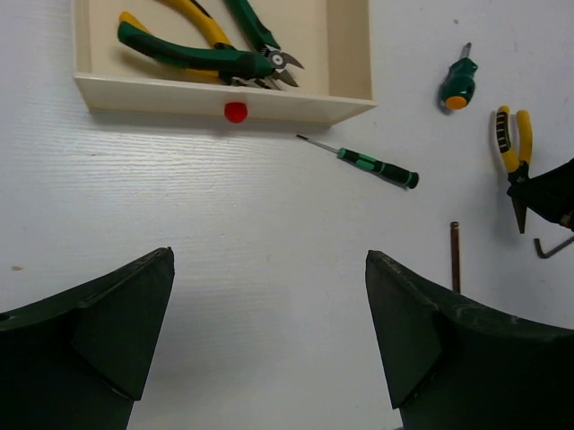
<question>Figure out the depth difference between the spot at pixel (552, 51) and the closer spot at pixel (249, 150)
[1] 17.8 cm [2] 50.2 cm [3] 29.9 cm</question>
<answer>[1] 17.8 cm</answer>
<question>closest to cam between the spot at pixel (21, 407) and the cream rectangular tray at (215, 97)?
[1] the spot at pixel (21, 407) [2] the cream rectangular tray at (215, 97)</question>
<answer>[1] the spot at pixel (21, 407)</answer>
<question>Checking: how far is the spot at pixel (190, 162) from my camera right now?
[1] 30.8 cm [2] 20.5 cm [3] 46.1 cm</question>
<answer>[1] 30.8 cm</answer>
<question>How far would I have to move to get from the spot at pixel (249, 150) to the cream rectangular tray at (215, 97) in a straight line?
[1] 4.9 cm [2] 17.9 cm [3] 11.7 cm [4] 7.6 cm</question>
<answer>[4] 7.6 cm</answer>
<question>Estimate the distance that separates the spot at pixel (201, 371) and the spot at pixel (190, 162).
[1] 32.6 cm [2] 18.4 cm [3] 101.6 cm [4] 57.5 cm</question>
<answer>[2] 18.4 cm</answer>
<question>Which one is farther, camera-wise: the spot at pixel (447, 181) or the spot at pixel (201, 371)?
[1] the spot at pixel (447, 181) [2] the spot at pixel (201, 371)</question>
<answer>[1] the spot at pixel (447, 181)</answer>
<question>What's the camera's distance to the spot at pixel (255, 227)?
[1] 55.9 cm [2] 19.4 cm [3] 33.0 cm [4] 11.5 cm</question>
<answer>[3] 33.0 cm</answer>
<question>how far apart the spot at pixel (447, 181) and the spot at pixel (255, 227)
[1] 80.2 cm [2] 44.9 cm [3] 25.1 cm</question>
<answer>[3] 25.1 cm</answer>
